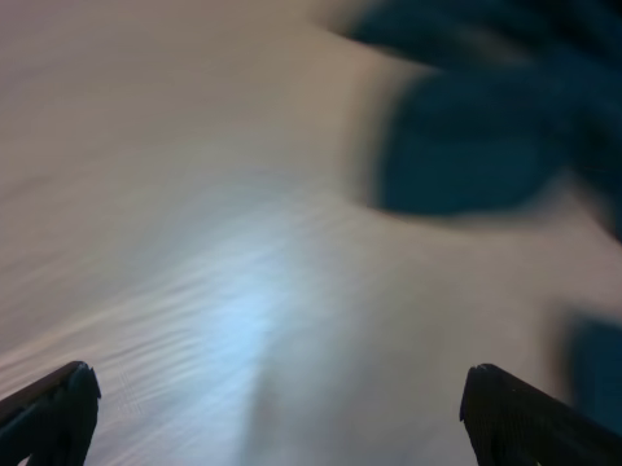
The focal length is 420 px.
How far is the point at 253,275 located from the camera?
10.80 inches

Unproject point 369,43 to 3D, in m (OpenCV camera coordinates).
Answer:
(0.044, -0.145, 0.323)

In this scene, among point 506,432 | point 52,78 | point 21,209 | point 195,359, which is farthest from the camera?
point 52,78

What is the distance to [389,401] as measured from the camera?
258mm

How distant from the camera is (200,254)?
10.87 inches

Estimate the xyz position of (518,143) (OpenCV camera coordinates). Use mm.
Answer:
(146, -64, 306)

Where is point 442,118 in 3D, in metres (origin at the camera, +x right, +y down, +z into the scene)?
(0.094, -0.082, 0.309)

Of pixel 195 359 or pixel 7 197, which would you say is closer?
pixel 195 359

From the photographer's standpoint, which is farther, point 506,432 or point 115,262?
point 115,262

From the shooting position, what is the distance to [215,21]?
12.77 inches

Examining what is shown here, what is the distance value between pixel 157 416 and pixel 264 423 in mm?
66

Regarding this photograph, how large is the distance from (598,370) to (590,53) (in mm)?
228

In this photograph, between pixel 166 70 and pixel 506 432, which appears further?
pixel 166 70

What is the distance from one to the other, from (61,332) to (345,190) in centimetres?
20.9

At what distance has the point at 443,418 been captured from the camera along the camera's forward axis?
10.11 inches

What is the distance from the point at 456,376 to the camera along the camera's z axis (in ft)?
0.864

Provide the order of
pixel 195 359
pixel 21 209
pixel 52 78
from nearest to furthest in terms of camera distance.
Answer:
pixel 195 359, pixel 21 209, pixel 52 78

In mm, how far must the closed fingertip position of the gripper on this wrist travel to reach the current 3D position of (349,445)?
183

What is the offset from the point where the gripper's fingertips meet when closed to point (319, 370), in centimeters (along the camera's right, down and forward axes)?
(1.2, 5.1, 16.6)

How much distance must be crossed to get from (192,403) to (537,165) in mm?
279

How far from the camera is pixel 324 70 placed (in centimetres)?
31.6

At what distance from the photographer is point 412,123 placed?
0.307 meters

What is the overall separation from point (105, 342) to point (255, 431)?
0.361 feet

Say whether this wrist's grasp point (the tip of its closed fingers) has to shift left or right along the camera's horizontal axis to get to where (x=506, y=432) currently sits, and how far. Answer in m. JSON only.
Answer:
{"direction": "right", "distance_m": 0.044}

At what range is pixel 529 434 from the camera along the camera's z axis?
0.245 feet

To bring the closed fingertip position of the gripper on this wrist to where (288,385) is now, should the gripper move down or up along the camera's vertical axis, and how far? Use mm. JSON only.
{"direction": "down", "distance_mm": 59}

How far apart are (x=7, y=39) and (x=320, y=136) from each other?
0.864 ft
